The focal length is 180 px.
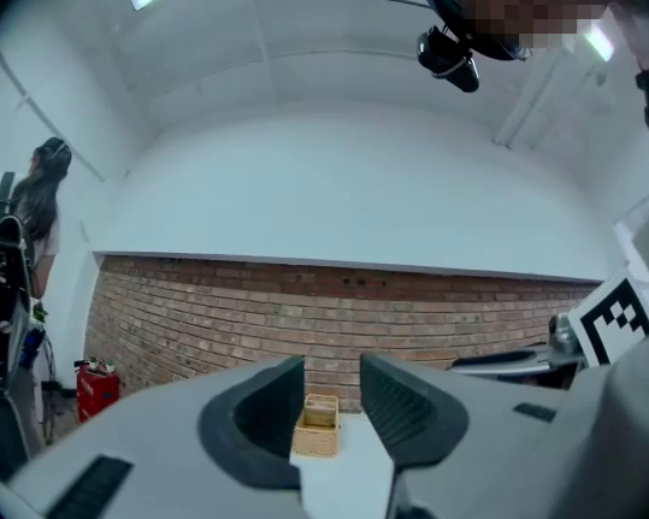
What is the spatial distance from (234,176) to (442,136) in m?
1.541

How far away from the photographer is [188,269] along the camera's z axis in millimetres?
972

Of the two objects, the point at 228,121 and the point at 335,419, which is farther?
the point at 228,121

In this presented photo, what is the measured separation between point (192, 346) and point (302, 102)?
2.075m

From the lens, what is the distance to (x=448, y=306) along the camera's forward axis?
2.586 feet

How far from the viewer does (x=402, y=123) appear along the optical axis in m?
1.187

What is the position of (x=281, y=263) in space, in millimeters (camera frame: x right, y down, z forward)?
(-206, 16, 854)

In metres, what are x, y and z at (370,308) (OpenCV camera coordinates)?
(0.215, 0.232, 0.819)

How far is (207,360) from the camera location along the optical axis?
2.477 feet

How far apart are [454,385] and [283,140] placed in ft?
4.815

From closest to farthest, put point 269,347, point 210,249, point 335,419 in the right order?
point 335,419, point 269,347, point 210,249

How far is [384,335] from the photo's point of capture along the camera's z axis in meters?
0.764

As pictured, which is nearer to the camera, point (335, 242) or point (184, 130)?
point (335, 242)

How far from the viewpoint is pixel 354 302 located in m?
0.835

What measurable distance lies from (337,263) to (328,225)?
18.7 centimetres

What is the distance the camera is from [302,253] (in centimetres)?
80.1

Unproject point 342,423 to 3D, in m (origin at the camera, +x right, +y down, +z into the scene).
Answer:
(0.067, 0.647, 0.563)

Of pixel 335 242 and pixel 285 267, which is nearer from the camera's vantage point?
pixel 335 242

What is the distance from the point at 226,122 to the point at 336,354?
210.3cm

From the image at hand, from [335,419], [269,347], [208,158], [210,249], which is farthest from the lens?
[208,158]

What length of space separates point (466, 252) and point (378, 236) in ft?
1.486

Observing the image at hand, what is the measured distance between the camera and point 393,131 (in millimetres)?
1136

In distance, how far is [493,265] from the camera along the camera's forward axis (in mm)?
715
